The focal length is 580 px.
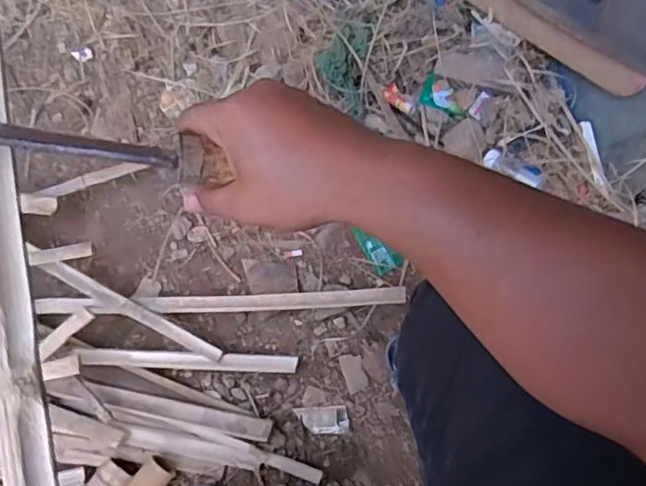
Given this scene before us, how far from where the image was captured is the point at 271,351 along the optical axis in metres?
0.823

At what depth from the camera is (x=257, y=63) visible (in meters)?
1.016

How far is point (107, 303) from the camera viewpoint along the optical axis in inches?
32.58

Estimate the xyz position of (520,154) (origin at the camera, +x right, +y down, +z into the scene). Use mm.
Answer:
(304, -132, 863)

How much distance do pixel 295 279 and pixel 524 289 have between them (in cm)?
59.2

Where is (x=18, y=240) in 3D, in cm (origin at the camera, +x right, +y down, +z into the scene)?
(-16.2, 0.1, 33.9)

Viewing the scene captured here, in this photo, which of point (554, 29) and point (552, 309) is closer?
point (552, 309)

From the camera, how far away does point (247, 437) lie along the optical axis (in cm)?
74.8

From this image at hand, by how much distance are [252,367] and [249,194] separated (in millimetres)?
478

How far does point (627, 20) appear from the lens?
0.716 m

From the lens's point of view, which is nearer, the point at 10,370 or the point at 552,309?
the point at 552,309

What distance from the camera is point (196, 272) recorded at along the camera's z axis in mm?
910

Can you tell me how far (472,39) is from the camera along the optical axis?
0.953m

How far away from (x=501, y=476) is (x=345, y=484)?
1.454ft

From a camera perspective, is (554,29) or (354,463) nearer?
(354,463)

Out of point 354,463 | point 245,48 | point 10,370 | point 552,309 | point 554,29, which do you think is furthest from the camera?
point 245,48

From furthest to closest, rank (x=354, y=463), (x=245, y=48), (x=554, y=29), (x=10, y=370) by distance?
(x=245, y=48)
(x=554, y=29)
(x=354, y=463)
(x=10, y=370)

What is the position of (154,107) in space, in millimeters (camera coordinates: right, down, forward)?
(-271, -219, 1026)

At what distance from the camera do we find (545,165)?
2.792 ft

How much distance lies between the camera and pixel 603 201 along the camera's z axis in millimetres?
824

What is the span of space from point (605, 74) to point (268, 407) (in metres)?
0.661

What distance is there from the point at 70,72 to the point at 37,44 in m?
0.090

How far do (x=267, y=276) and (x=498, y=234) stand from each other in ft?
1.991
